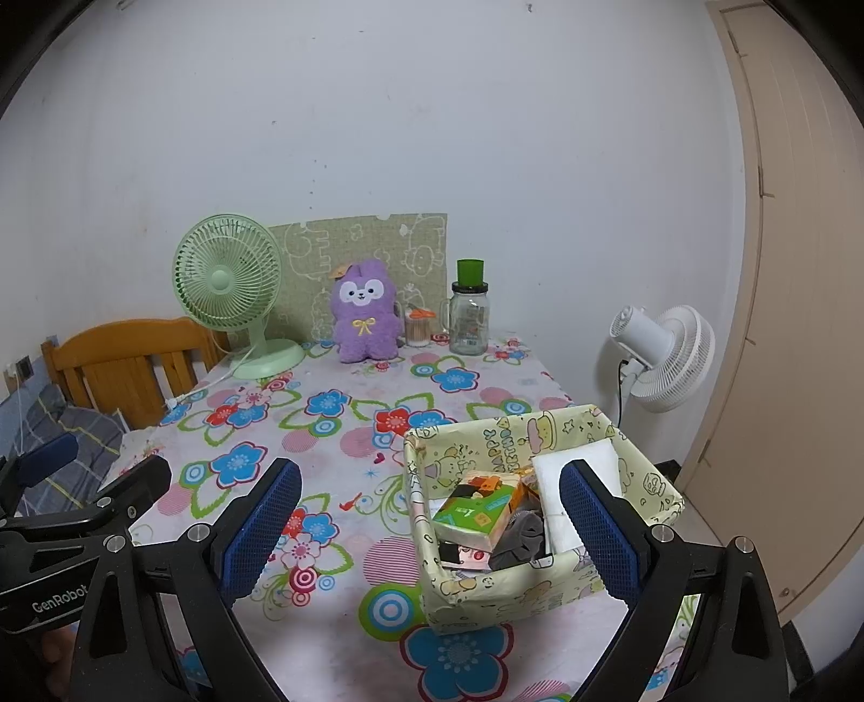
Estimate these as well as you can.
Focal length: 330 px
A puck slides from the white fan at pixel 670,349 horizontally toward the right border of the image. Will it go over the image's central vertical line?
No.

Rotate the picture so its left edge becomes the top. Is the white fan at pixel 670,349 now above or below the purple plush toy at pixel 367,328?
Below.

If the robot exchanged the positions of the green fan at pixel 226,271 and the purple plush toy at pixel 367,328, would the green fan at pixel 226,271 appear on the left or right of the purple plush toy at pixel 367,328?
Right.

